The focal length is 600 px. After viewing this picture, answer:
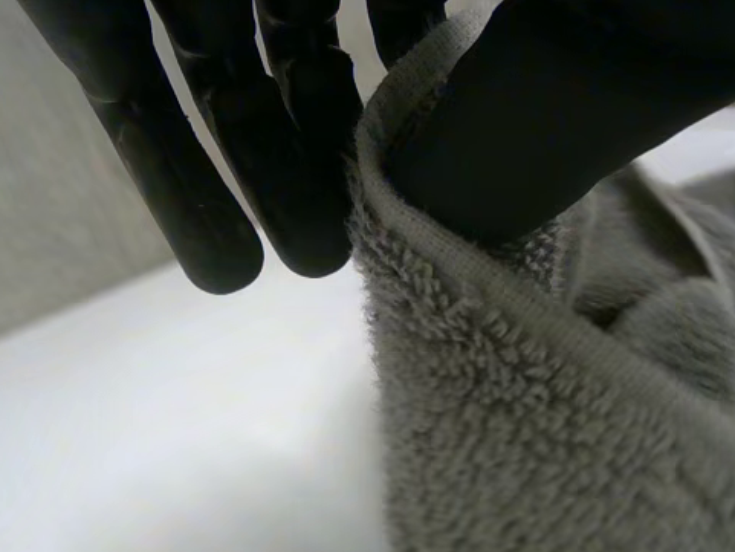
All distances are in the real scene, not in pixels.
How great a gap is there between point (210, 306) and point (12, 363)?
0.588 feet

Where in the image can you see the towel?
(582, 494)

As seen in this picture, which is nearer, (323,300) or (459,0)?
(323,300)

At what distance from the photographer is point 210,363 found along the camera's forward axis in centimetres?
46.0

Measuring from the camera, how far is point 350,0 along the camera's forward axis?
30.14 inches

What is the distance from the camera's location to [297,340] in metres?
0.465

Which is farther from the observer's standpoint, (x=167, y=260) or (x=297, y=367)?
(x=167, y=260)

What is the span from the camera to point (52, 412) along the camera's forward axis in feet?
1.464

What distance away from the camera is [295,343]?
18.25 inches

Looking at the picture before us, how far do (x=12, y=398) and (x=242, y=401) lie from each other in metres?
0.210

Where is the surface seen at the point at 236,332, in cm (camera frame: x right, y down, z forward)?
(-10.8, 4.7, 49.8)

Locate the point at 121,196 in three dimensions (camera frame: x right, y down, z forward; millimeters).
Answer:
(-261, -84, 643)

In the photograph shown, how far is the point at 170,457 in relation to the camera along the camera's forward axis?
368 millimetres

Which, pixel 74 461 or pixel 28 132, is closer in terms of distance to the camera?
pixel 74 461

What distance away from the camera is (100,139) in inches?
24.46

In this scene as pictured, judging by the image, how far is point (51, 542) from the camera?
1.064 feet

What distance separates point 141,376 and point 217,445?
0.422 feet

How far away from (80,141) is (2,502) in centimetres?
37.4
